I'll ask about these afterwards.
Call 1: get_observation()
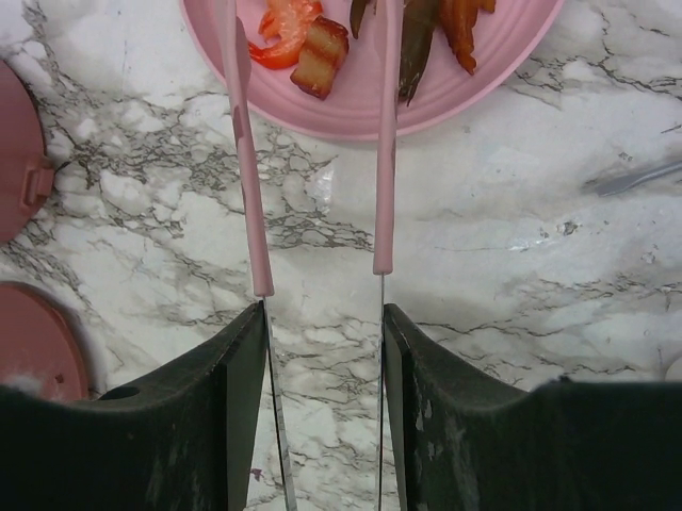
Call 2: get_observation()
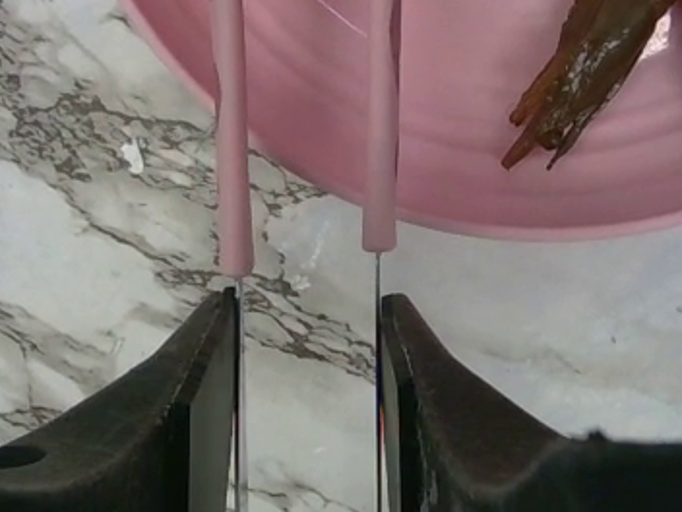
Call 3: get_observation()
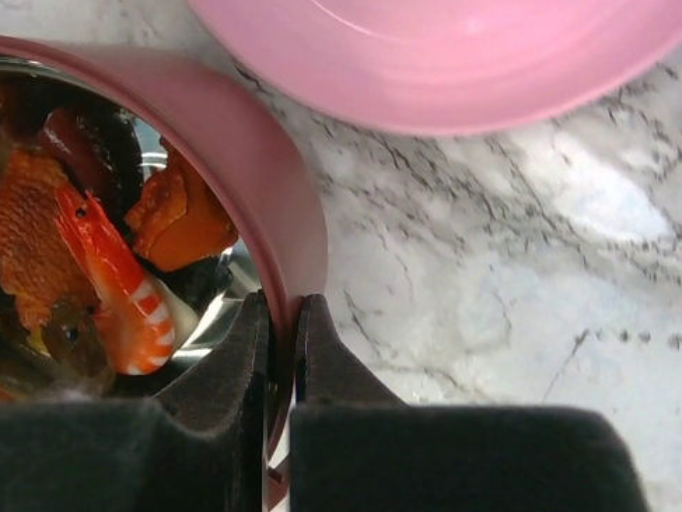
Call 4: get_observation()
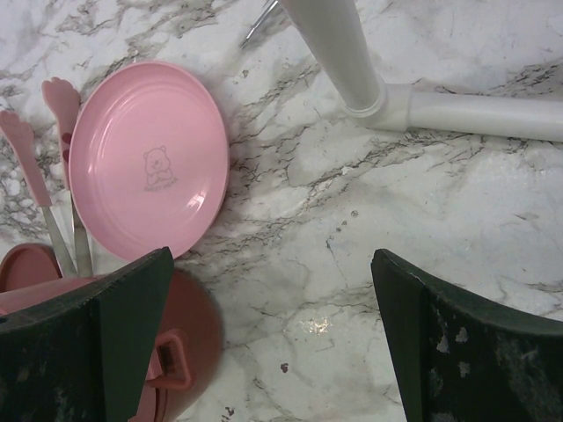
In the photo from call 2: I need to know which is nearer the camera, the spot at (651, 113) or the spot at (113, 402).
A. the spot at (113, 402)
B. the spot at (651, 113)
A
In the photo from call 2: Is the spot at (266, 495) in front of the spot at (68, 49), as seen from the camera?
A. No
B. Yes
A
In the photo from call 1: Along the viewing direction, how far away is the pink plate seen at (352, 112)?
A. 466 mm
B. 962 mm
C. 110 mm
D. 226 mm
D
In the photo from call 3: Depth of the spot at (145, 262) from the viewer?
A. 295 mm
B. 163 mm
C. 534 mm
B
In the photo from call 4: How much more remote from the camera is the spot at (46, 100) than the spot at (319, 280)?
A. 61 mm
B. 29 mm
A
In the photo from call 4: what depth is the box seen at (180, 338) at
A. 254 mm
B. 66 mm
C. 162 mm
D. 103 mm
A
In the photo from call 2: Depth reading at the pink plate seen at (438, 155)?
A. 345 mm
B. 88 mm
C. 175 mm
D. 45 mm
C
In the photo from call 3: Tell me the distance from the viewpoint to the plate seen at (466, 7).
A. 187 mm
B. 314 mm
A
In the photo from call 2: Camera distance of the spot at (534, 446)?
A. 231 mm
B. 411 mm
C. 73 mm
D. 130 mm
C
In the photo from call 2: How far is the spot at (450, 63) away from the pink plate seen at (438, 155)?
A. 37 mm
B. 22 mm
B
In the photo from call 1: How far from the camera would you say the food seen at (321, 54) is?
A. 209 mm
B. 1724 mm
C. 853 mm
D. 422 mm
A
